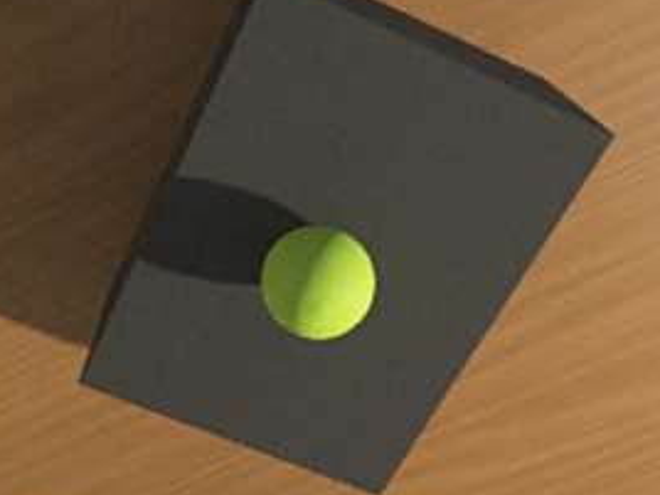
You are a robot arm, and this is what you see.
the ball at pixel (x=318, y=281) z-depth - 301 mm
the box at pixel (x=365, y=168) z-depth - 327 mm
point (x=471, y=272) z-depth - 351 mm
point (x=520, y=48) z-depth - 398 mm
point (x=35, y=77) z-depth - 383 mm
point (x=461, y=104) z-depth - 318 mm
